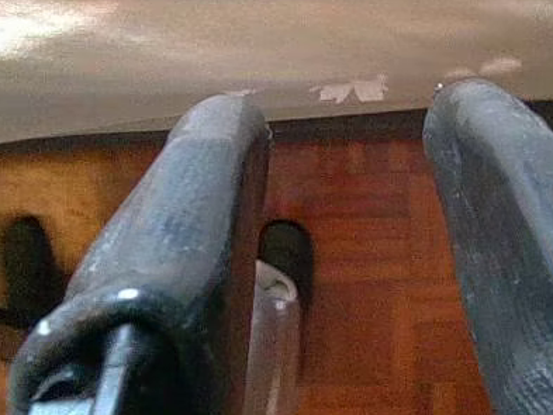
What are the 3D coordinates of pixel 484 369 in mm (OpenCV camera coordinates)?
(27, 21, 71)

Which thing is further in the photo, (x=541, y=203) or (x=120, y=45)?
(x=120, y=45)

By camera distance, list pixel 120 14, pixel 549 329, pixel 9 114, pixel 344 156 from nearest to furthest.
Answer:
pixel 549 329, pixel 120 14, pixel 9 114, pixel 344 156

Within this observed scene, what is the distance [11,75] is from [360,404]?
577mm

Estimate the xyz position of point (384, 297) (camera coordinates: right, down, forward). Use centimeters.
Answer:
(13.4, 11.1, 68.7)

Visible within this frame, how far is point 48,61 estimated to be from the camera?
282mm

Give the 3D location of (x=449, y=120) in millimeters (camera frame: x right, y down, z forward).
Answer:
(26, -13, 82)

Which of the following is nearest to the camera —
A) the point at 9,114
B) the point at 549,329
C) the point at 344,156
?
the point at 549,329

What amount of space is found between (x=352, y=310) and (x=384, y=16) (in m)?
0.498

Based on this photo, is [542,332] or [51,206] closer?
[542,332]

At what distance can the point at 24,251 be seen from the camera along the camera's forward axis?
0.718 m

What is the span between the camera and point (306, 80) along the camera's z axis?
0.292m

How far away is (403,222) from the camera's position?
0.668 meters

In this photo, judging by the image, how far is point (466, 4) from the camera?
0.799 feet

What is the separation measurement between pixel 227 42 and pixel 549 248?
22.9 cm

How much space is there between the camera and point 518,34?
26.1 centimetres

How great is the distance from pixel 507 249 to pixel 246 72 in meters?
0.231

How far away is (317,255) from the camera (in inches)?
27.50

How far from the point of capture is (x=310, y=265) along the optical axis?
0.676 metres

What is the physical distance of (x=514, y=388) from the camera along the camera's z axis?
0.063 metres

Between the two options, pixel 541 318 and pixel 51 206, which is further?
pixel 51 206

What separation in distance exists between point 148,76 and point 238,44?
50 mm
